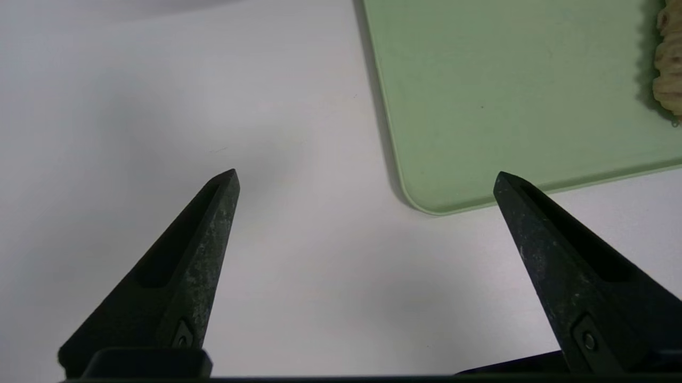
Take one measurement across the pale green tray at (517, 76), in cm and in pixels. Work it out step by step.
Physical span ≈ 24.4 cm
Edge pixels: (386, 110), (652, 69)
Span in the image = √((652 - 386)² + (110 - 69)²) = 269 px
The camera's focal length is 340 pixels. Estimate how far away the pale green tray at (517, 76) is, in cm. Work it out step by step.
Distance = focal length · physical span / span in the image = 340 · 24.4 / 269 = 30.8 cm
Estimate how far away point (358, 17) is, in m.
0.307
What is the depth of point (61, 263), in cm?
30.1
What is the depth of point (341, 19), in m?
0.307
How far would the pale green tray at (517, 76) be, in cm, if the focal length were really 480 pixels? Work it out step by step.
Distance = focal length · physical span / span in the image = 480 · 24.4 / 269 = 43.5 cm
